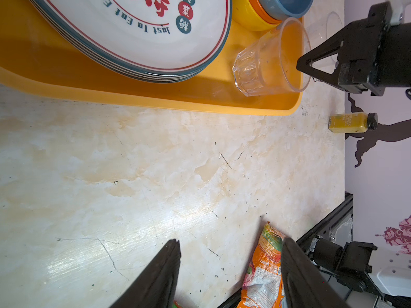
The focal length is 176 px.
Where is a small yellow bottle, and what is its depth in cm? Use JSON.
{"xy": [352, 123], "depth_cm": 47.4}
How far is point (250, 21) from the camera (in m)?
0.246
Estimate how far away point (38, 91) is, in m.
0.107
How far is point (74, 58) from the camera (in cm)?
16.7
